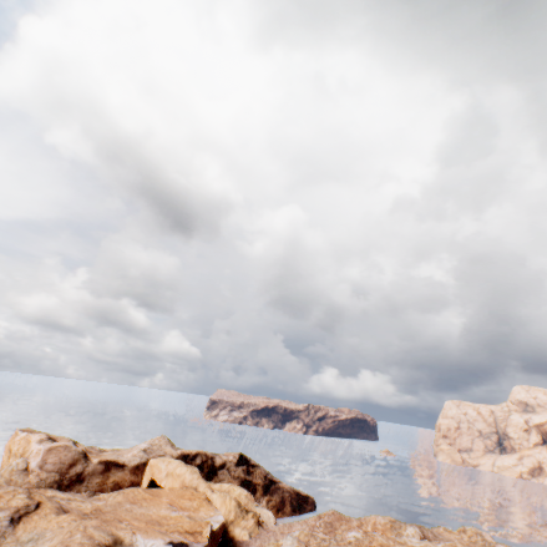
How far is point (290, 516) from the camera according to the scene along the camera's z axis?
70.9 metres

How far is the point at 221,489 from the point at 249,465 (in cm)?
1932

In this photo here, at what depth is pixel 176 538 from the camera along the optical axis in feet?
92.3

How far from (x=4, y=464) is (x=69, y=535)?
170 feet

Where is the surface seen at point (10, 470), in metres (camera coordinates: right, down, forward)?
(-32.95, 25.32, 48.41)

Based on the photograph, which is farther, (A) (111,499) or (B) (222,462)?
(B) (222,462)

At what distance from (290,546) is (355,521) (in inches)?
1029

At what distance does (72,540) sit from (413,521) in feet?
251

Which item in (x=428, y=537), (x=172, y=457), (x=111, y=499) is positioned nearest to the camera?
(x=111, y=499)

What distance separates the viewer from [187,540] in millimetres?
30050

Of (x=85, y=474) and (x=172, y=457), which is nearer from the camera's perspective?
(x=85, y=474)

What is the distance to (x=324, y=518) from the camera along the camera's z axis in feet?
151

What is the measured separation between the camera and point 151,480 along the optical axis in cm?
5711

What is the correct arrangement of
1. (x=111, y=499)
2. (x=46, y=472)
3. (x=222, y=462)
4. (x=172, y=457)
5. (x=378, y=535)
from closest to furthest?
(x=378, y=535), (x=111, y=499), (x=46, y=472), (x=172, y=457), (x=222, y=462)

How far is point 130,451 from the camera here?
202ft

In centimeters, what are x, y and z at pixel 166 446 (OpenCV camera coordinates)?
(-1799, 2977, 6526)

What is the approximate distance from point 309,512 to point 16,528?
196 feet

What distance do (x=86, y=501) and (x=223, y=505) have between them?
16.5 m

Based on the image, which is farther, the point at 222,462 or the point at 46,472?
the point at 222,462

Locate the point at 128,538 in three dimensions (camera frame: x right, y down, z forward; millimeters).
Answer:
(-9517, 17737, 25501)

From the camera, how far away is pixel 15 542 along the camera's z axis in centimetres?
2705

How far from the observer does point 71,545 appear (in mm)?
23253

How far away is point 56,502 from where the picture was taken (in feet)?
107
